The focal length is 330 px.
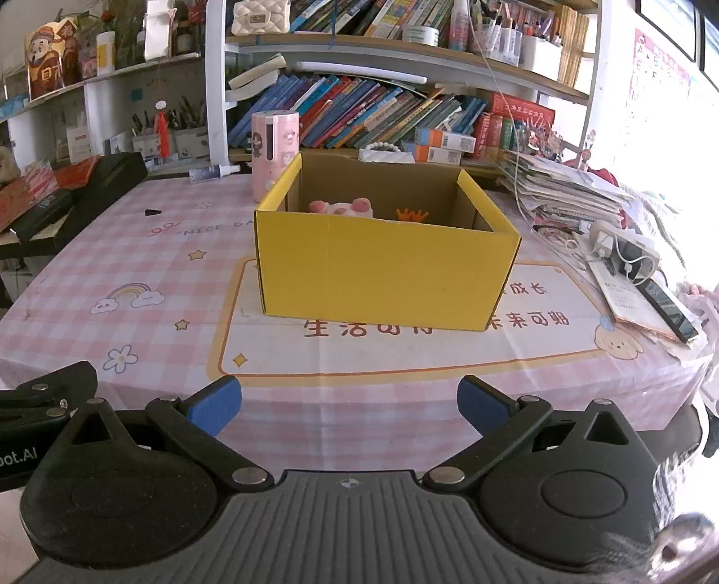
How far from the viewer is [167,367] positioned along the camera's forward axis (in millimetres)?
281

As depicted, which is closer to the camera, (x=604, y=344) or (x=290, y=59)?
(x=604, y=344)

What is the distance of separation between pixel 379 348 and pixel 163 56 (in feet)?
2.402

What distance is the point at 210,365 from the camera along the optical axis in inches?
11.40

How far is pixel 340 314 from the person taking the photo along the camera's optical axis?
1.126 feet

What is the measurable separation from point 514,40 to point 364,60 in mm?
388

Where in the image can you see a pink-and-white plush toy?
[341,207]

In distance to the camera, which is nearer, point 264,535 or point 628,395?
point 264,535

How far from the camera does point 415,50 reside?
1.975 ft

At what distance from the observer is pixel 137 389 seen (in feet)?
0.849

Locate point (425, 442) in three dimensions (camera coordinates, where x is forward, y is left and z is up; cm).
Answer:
(30.9, -7.8, -14.4)

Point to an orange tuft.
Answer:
(411, 214)

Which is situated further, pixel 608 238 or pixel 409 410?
pixel 608 238

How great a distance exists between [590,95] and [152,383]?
3.555ft

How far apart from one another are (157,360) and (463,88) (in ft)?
3.052

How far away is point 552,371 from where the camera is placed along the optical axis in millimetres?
308

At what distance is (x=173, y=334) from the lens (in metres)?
0.315

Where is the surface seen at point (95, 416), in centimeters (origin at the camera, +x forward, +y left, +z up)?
(6.5, 6.6, -3.1)

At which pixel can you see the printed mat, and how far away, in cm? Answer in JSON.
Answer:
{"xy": [404, 346], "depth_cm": 32.9}

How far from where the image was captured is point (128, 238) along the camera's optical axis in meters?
0.468
